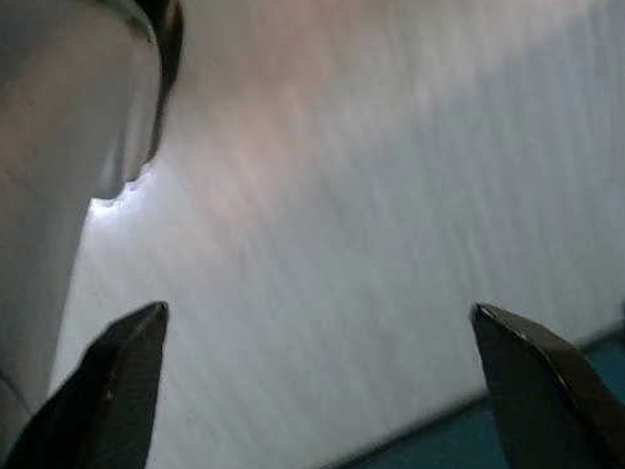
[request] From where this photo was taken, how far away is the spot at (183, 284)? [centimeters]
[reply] Close to 65.2 centimeters.
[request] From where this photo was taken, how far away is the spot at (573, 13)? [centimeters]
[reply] Close to 65.3 centimeters.
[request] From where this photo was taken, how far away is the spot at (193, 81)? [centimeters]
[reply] Close to 56.9 centimeters.
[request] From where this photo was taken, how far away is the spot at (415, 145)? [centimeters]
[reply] Close to 65.7 centimeters.
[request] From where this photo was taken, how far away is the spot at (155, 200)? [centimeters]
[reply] Close to 60.2 centimeters.
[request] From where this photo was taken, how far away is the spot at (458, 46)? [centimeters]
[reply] Close to 63.2 centimeters.
